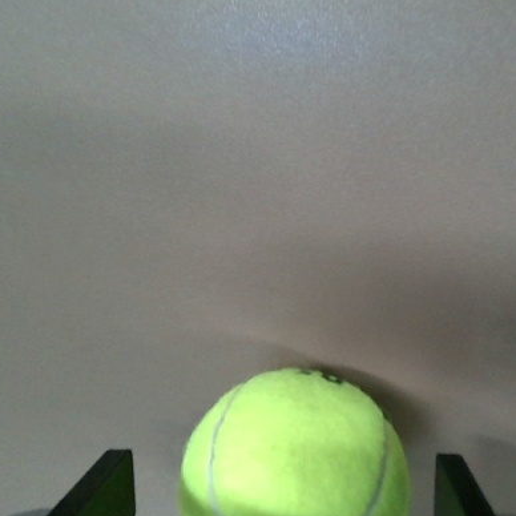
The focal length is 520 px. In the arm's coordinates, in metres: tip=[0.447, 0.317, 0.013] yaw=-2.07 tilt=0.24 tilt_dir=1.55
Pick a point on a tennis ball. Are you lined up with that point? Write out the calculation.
Tennis ball: pixel (294, 491)
Going straight down, the gripper lands at: (288, 464)
Error right in the picture ≈ 0.011 m
Error up in the picture ≈ 0.015 m, after correcting for the viewing angle (in raw pixels, the point is below the landing spot)
Picture right, in the arm's axes = (cos(yaw), sin(yaw)) = (cos(-2.07), sin(-2.07)) = (-0.479, -0.878)
Picture up, in the arm's axes = (-sin(yaw), cos(yaw)) = (0.878, -0.479)
Move = error right * picture right + error up * picture up = 0.011 * (-0.479, -0.878) + 0.015 * (0.878, -0.479) = (0.008, -0.017) m
Goal = tip + move = (0.447, 0.317) + (0.008, -0.017) = (0.455, 0.300) m
Distance to move = sqrt(0.008^2 + (-0.017)^2) = 0.019 m
Lined up (within 0.02 m)? 0.019 < 0.02, so yes
